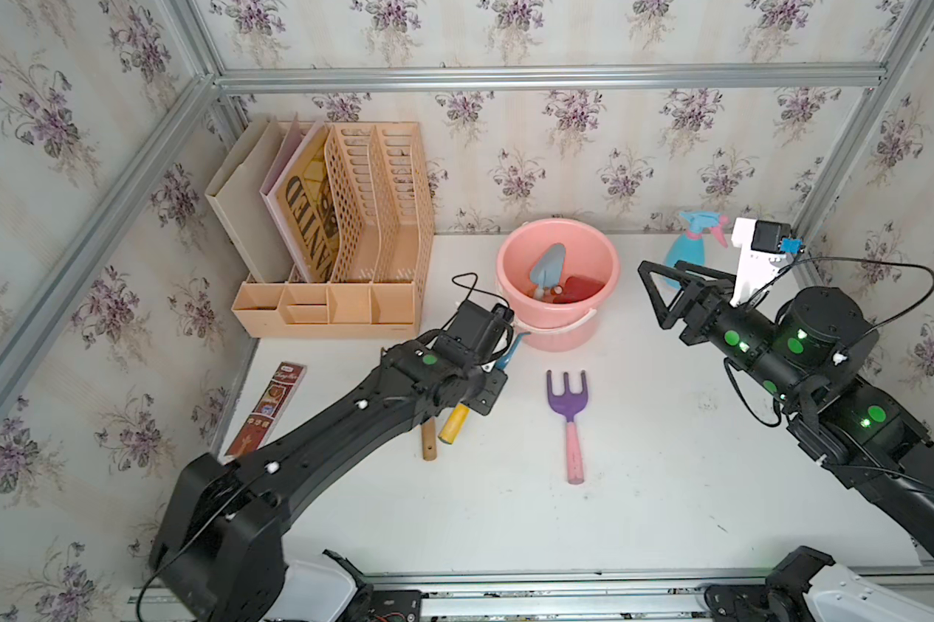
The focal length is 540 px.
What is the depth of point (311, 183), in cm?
98.3
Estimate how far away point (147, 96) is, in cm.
81.9
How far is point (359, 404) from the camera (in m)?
0.514
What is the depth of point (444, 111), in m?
1.053
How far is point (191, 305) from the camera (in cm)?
92.9
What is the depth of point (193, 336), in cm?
93.7
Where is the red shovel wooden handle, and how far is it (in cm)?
(575, 288), 99.6 cm
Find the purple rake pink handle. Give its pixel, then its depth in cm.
(570, 402), 95.4 cm
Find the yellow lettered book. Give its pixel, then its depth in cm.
(307, 202), 97.2 cm
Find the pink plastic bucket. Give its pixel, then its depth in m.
(556, 276), 1.045 m
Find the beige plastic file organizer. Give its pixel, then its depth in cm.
(380, 192), 108.0 cm
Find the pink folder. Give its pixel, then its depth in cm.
(297, 142), 94.8 cm
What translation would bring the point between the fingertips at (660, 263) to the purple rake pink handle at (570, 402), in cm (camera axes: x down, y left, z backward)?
23.3, 8.0, -32.1
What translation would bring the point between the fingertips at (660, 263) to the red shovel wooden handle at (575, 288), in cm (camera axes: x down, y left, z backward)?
3.2, 6.7, -36.4
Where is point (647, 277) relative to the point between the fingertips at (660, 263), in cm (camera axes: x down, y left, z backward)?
1.6, 2.3, 3.7
